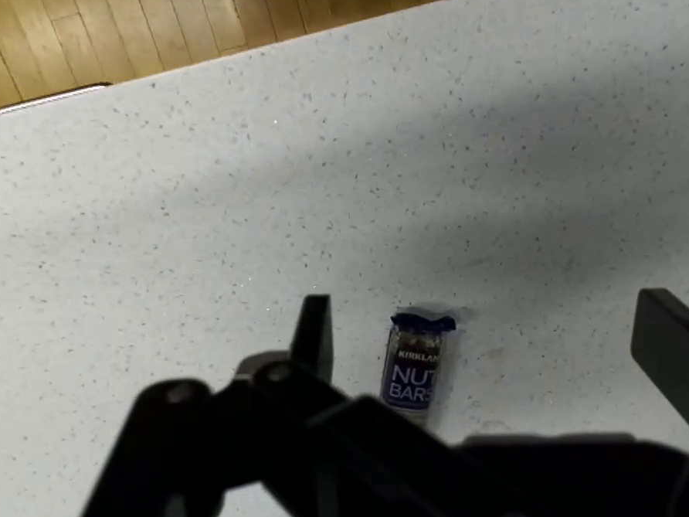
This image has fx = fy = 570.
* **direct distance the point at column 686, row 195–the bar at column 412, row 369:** 20.3 cm
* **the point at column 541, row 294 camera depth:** 36.7 cm
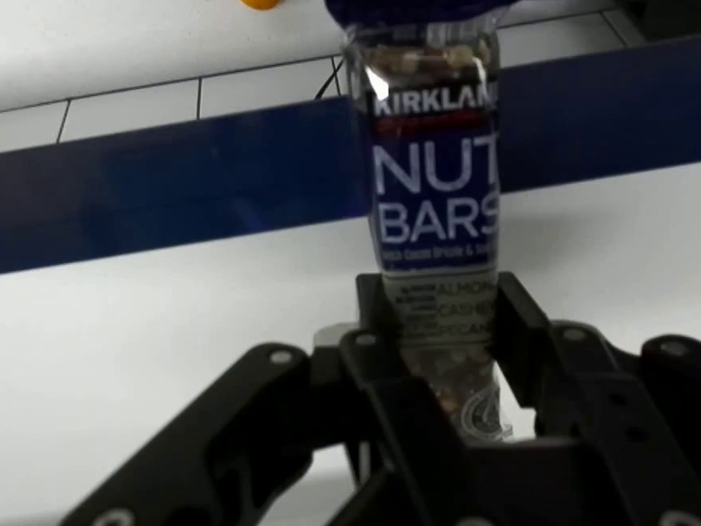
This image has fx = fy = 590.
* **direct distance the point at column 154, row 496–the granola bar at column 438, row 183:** 9.1 cm
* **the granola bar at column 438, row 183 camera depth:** 13.9 cm
